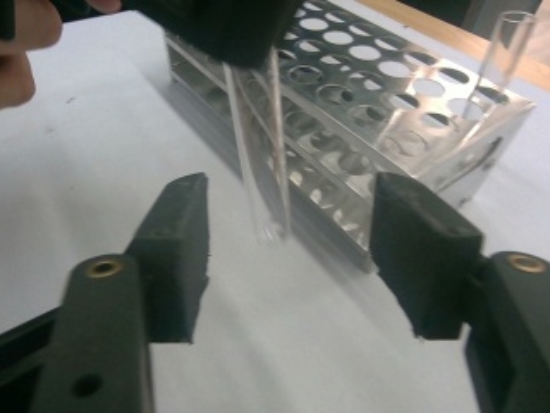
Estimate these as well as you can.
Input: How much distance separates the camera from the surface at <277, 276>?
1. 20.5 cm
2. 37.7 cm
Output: 1
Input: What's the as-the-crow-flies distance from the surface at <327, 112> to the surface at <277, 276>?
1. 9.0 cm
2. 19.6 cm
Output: 1
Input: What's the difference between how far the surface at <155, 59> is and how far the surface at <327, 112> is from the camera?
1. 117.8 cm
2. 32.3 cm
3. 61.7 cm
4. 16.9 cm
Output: 4
